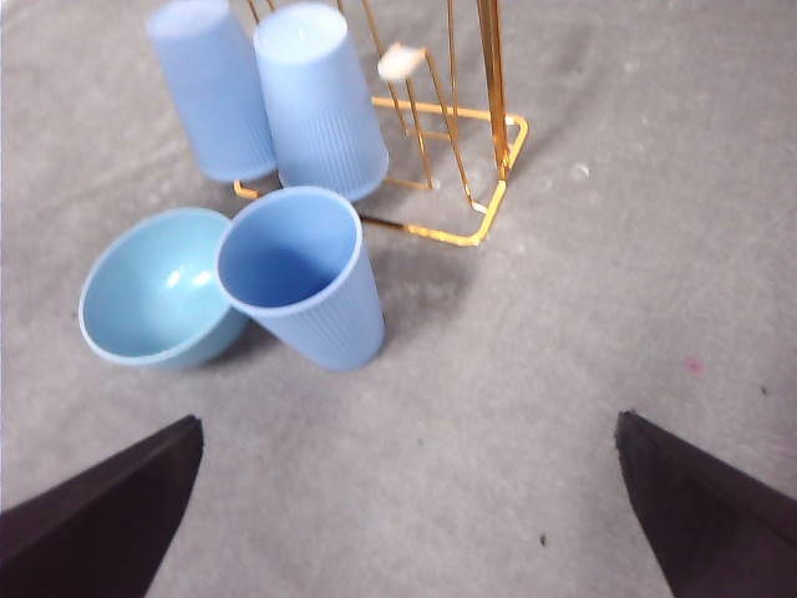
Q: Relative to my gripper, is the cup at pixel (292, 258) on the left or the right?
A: Left, I think.
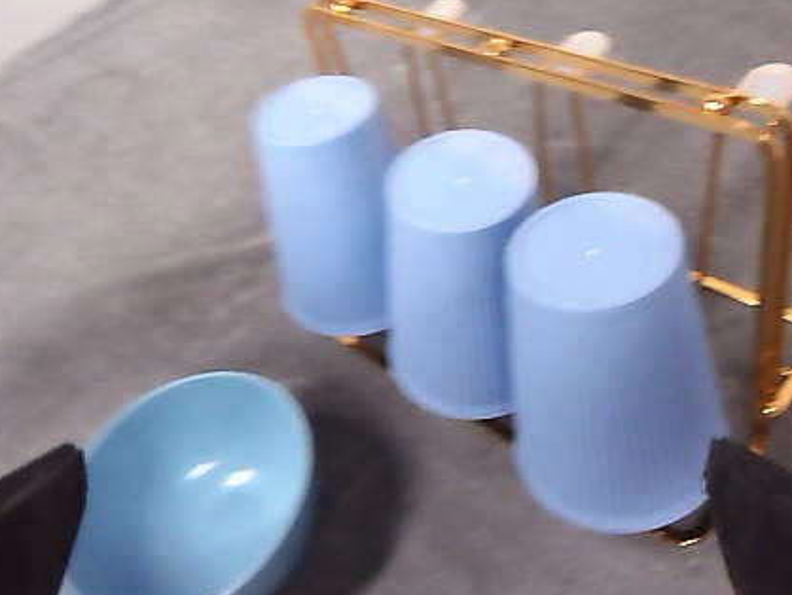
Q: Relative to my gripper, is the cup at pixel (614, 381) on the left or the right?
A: Right, I think.
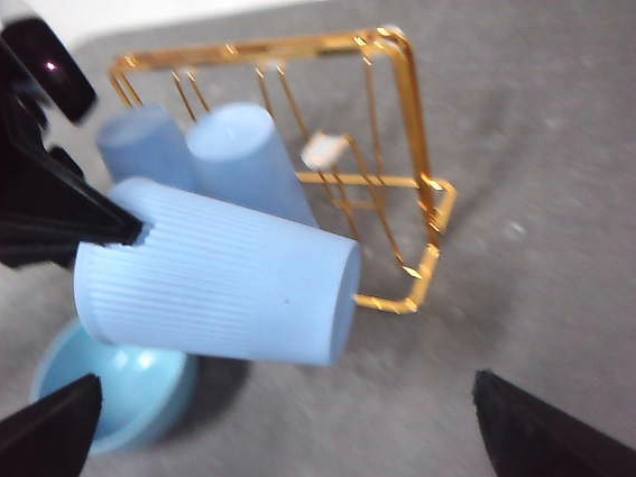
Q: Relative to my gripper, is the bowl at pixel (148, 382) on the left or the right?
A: Left, I think.
